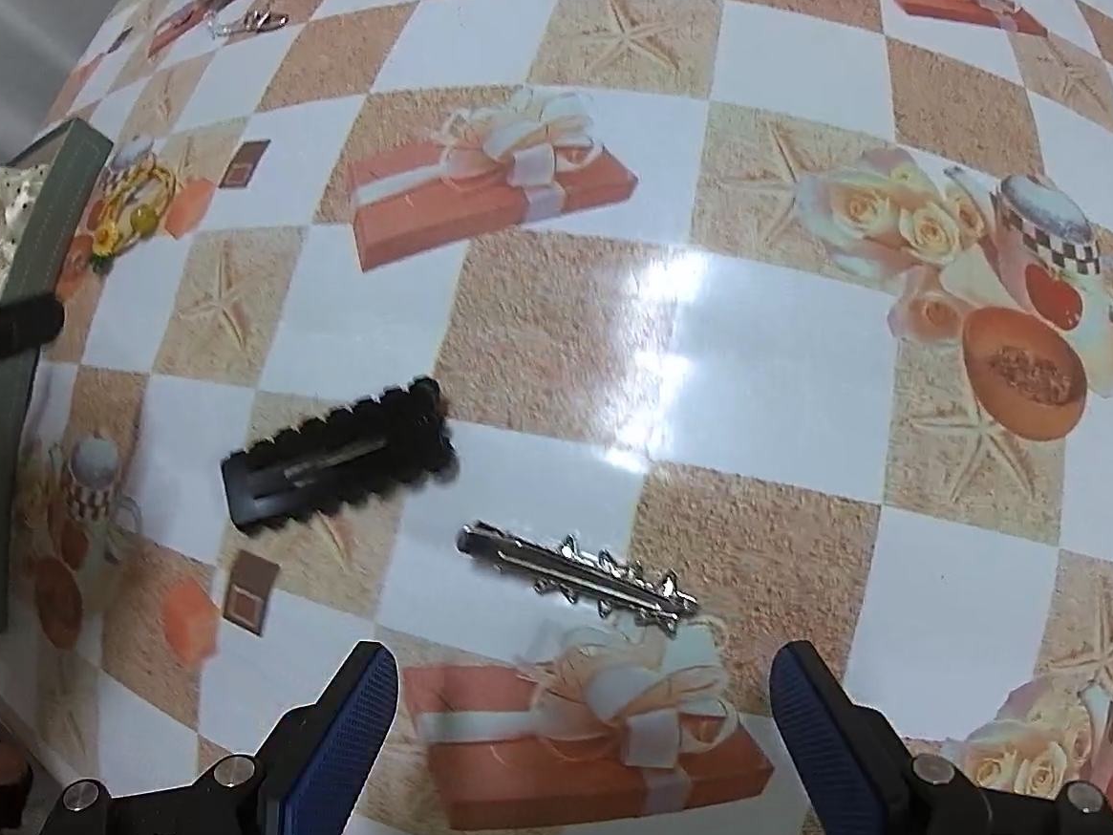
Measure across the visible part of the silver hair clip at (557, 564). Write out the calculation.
True span ≈ 6.7 cm
Edge pixels: (461, 529), (692, 615)
Apparent span = √((692 - 461)² + (615 - 529)²) = 246 px
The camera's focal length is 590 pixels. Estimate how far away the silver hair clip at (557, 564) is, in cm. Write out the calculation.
Depth = focal length · true span / apparent span = 590 · 6.7 / 246 = 16.1 cm
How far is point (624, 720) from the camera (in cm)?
15.2
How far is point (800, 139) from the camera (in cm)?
15.9
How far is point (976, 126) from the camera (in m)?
0.150
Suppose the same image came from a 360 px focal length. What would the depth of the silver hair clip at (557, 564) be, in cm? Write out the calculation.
Depth = focal length · true span / apparent span = 360 · 6.7 / 246 = 9.8 cm
